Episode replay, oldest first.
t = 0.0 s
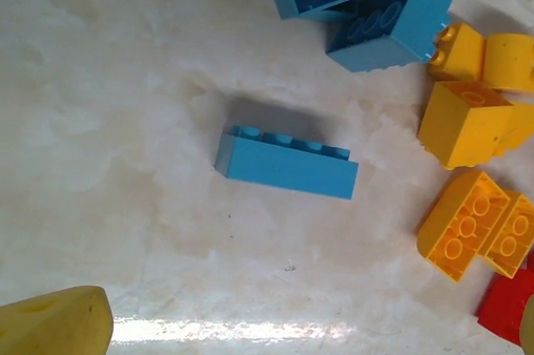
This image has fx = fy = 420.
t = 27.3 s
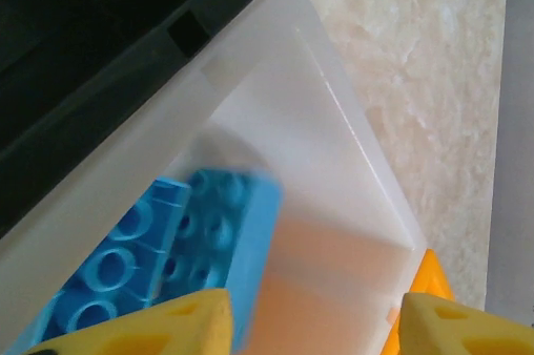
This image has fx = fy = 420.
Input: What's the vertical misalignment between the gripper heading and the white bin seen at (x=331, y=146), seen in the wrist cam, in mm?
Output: I'd say 17 millimetres up.
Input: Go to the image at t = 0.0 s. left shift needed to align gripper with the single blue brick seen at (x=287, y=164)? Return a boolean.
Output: true
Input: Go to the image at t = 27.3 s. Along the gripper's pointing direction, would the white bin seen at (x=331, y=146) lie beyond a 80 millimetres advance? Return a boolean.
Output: false
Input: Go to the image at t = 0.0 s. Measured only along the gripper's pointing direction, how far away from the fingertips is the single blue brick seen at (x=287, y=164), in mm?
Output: 100 millimetres or so.
